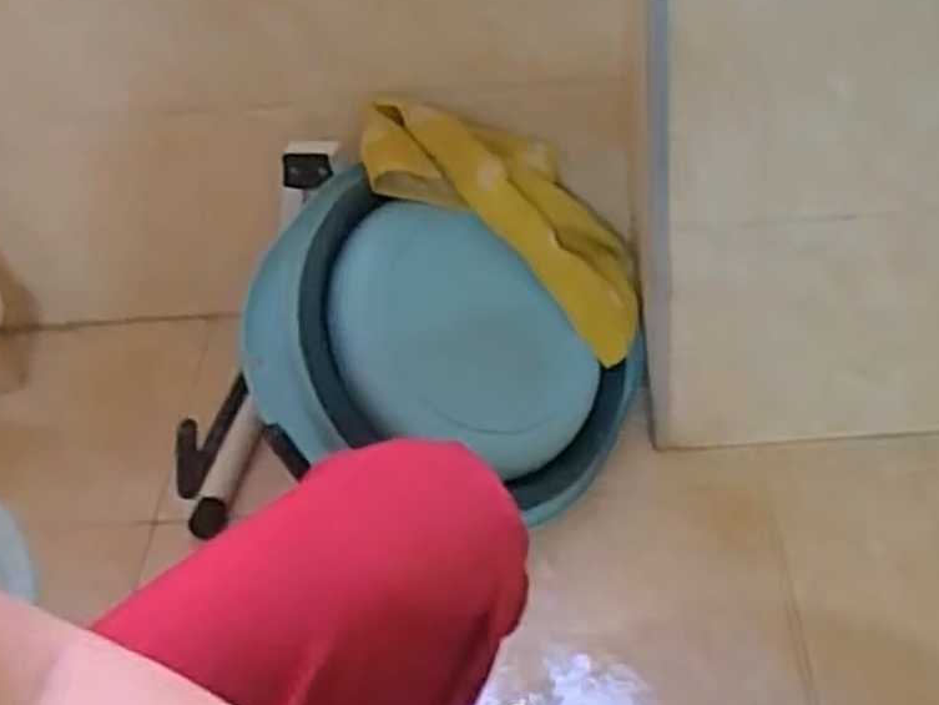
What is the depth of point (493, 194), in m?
0.926
